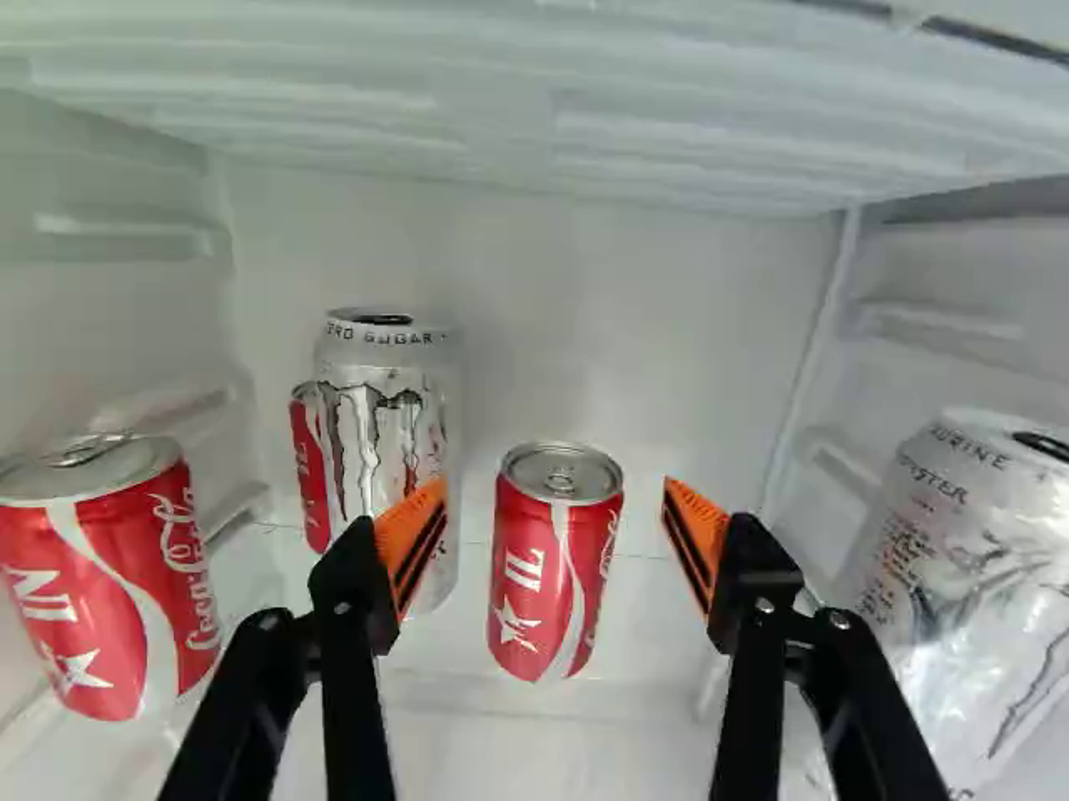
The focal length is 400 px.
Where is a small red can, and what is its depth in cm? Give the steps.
Location: (558, 578)
Opposite edges: (549, 671), (562, 444)
Apparent size = √((562 - 549)² + (671 - 444)²) = 227 px
Actual size ≈ 10.2 cm
Distance = focal length · actual size / apparent size = 400 · 10.2 / 227 = 18.0 cm
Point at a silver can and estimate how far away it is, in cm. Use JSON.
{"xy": [969, 584], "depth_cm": 10.6}
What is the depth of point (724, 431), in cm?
27.1
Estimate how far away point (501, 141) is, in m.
0.138
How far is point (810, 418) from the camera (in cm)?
26.3
